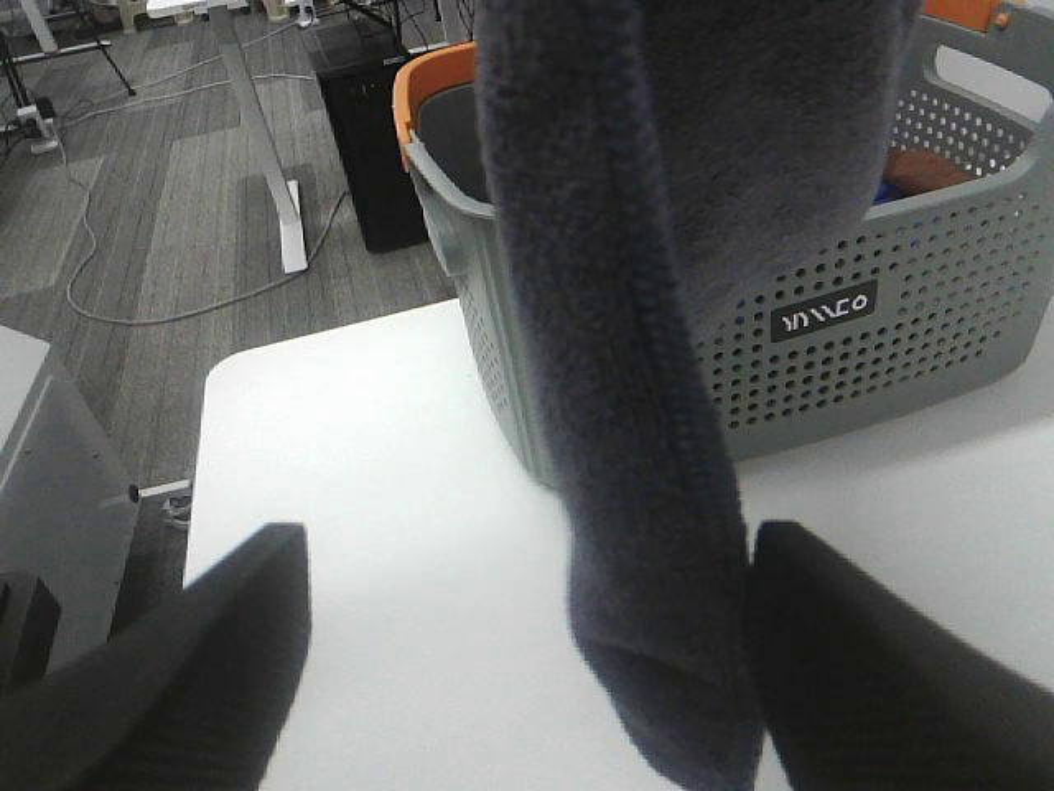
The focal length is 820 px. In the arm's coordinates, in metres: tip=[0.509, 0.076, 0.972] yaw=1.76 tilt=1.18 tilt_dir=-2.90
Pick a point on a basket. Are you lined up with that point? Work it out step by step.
Basket: at (822, 312)
Going straight down, the gripper lands: below the image
Offset right in the image ≈ 0.138 m
Offset up in the image ≈ 0.268 m
Image right, in the arm's axes = (cos(yaw), sin(yaw)) = (cos(1.76), sin(1.76)) = (-0.188, 0.982)
Image up, in the arm's axes = (-sin(yaw), cos(yaw)) = (-0.982, -0.188)
Move = offset right × image right + offset up × image up = 0.138 × (-0.188, 0.982) + 0.268 × (-0.982, -0.188) = (-0.289, 0.085) m
New position = tip + move = (0.509, 0.076) + (-0.289, 0.085) = (0.220, 0.161) m
Length of the move = √((-0.289)² + 0.085²) = 0.301 m
Lined up (within 0.02 m)? 0.301 ≥ 0.02, so no
